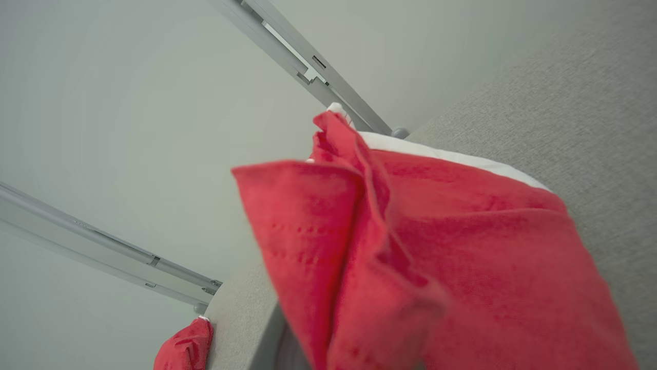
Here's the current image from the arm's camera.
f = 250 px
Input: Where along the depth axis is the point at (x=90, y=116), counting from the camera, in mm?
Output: around 664 mm
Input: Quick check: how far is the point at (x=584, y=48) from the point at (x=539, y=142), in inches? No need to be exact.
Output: around 4 in
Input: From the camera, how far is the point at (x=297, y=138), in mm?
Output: around 683 mm
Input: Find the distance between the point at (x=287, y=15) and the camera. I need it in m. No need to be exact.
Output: around 0.50 m
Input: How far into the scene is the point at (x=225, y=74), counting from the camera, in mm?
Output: around 583 mm
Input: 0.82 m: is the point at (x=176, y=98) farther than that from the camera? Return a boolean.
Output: false
